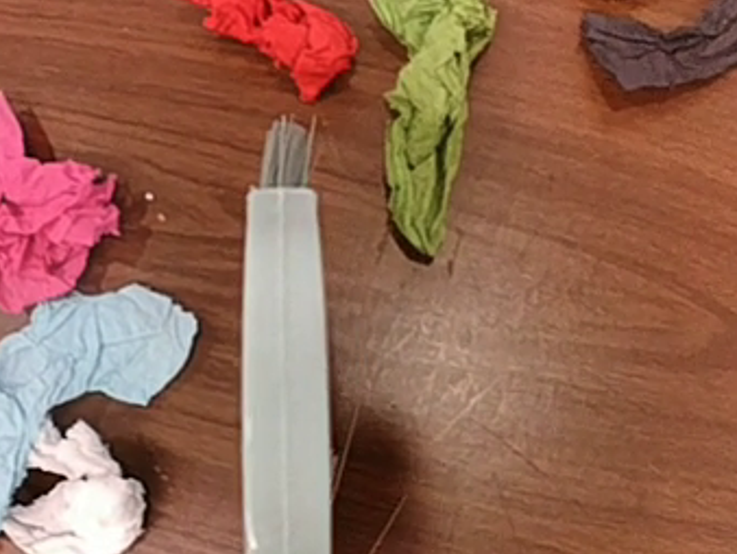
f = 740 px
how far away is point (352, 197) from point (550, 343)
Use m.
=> 0.069 meters
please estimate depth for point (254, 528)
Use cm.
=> 7.8 centimeters
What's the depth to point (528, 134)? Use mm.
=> 213 millimeters
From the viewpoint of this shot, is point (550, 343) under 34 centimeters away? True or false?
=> true
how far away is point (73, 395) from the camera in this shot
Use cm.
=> 19.5 centimeters
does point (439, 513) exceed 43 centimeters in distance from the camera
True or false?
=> false
